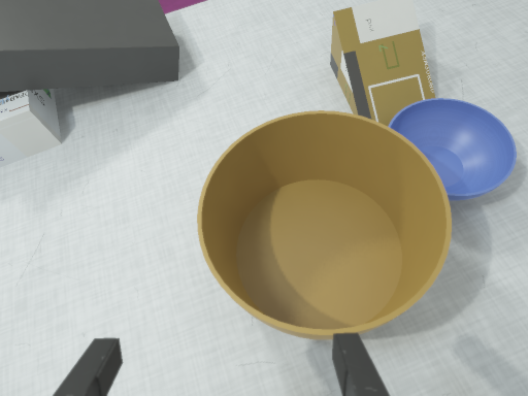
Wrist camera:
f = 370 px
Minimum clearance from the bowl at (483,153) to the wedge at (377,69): 18 mm
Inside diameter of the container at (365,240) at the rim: 124 mm
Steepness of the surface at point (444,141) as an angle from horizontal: 32 degrees
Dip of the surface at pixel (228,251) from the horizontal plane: 81 degrees
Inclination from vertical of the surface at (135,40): 70 degrees
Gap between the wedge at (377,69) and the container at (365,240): 51 mm
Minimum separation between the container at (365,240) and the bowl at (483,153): 9 mm
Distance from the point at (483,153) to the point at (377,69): 101 mm
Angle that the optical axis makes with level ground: 60 degrees
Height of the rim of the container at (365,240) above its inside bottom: 62 mm
